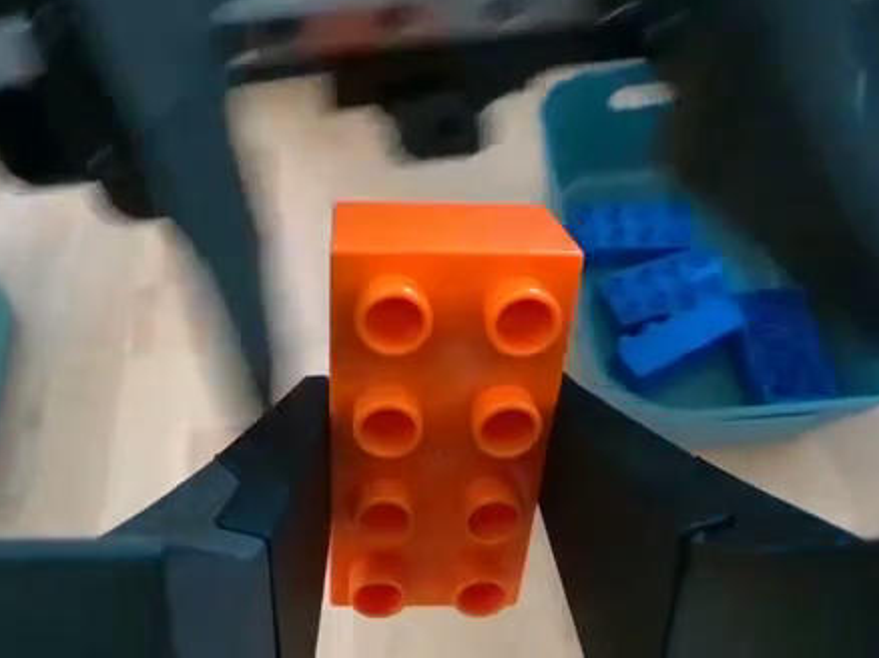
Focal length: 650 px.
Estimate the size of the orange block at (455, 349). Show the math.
True size ~ 6.2 cm
Edges: (452, 604), (457, 204)
Size in the image = sqrt((457 - 452)**2 + (604 - 204)**2) = 400 px
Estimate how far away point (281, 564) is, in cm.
6.5
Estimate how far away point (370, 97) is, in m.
0.144
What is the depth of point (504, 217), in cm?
8.9
